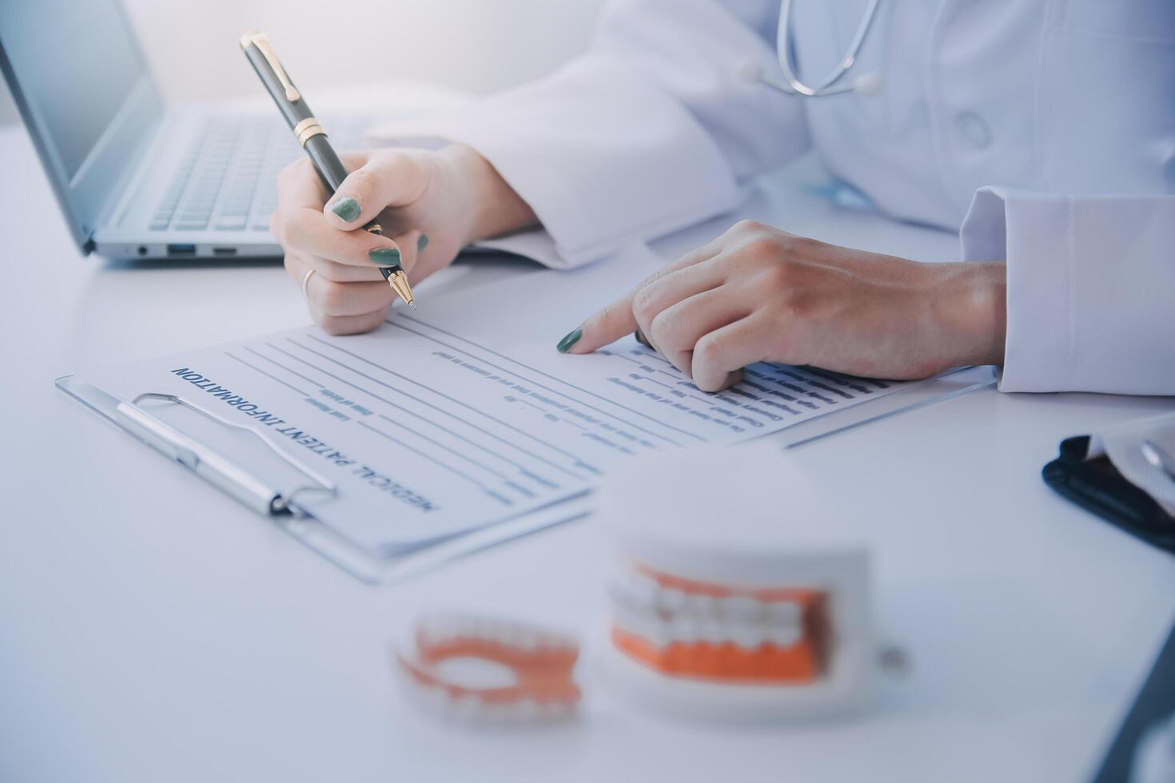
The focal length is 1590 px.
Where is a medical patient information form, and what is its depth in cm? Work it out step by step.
Position in the image: (472, 402)
Edges: (97, 384), (895, 384)
Size in pixels = 895 - 97 = 798 px
Real size ≈ 29.4 cm
Depth = focal length · real size / size in pixels = 1590 · 29.4 / 798 = 58.6 cm
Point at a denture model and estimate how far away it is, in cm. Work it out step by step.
Position in the image: (735, 587)
Edges: (630, 463), (846, 712)
Size in pixels = √((846 - 630)² + (712 - 463)²) = 330 px
Real size ≈ 9.0 cm
Depth = focal length · real size / size in pixels = 1590 · 9.0 / 330 = 43.4 cm
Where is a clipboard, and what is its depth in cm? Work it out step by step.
Position in the image: (303, 487)
Edges: (70, 395), (994, 382)
Size in pixels = √((994 - 70)² + (395 - 382)²) = 924 px
Real size ≈ 31.4 cm
Depth = focal length · real size / size in pixels = 1590 · 31.4 / 924 = 54.0 cm
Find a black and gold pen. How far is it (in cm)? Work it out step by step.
Position in the image: (312, 137)
Edges: (248, 33), (415, 308)
Size in pixels = √((415 - 248)² + (308 - 33)²) = 322 px
Real size ≈ 13.9 cm
Depth = focal length · real size / size in pixels = 1590 · 13.9 / 322 = 68.6 cm
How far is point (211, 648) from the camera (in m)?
0.467
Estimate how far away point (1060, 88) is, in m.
0.669
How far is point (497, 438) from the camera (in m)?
0.555
